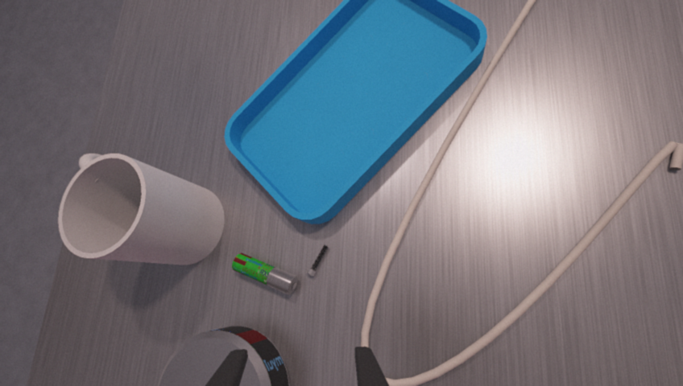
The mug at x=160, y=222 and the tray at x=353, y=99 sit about 6.6 in from each other.
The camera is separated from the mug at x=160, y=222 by 8.6 in.
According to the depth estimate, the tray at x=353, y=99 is 11.0 in from the camera.
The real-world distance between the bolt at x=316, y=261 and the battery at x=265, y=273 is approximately 1.5 in.
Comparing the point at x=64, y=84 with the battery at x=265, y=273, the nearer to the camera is the battery at x=265, y=273.
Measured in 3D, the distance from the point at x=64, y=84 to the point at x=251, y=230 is 76.7 in.
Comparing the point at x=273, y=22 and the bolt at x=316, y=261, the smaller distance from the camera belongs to the bolt at x=316, y=261.
